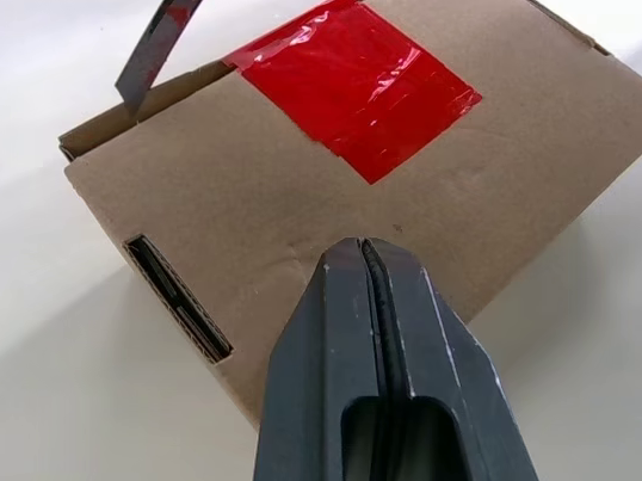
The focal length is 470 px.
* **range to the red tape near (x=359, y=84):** 134 millimeters
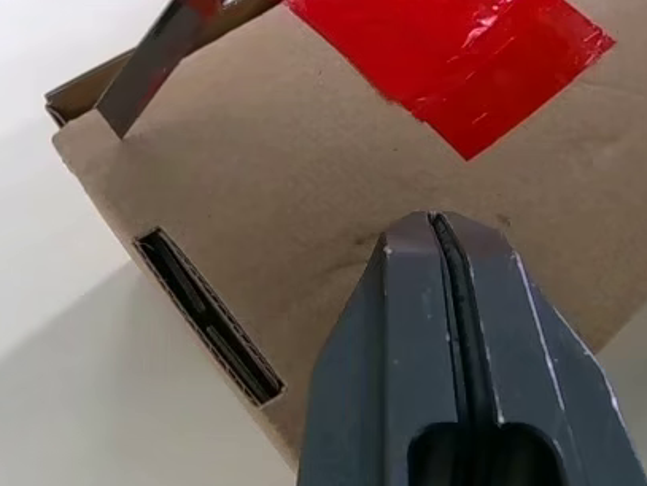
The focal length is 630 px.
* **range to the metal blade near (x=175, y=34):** 111 millimeters
